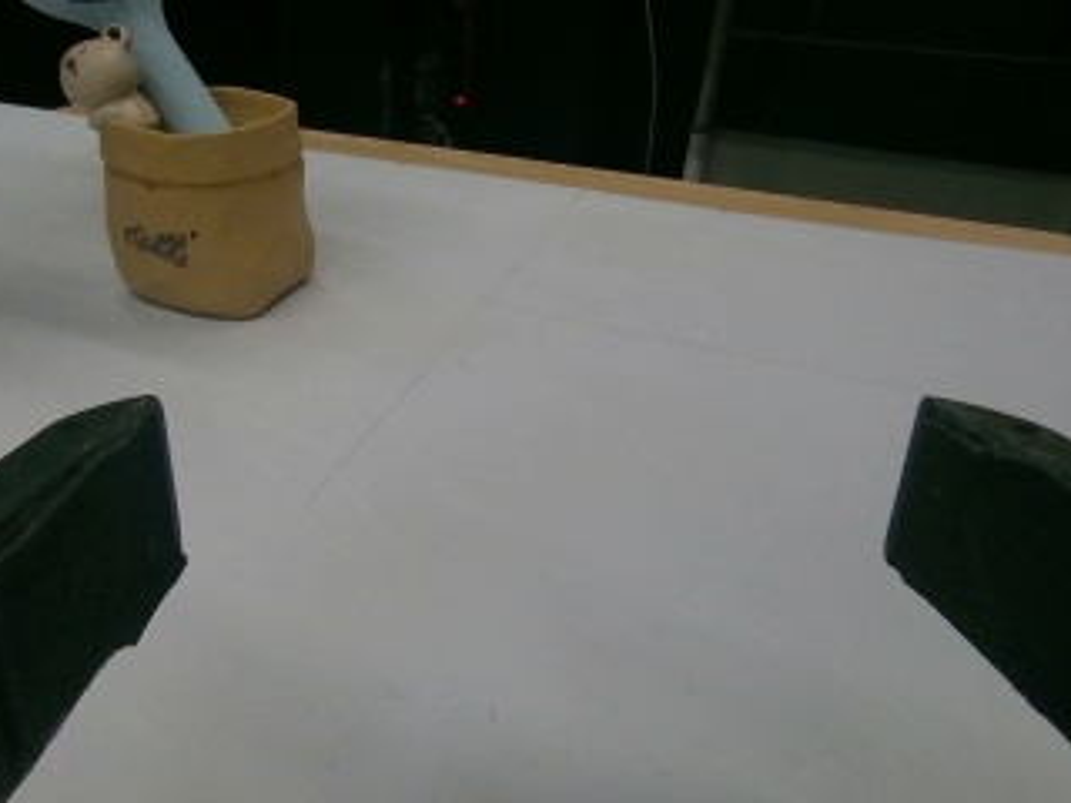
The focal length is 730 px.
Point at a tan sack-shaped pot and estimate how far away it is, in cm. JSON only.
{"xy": [209, 219], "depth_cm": 27.4}
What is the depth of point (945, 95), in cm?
135.8
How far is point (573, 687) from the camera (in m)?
0.164
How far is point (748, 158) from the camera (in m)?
1.580
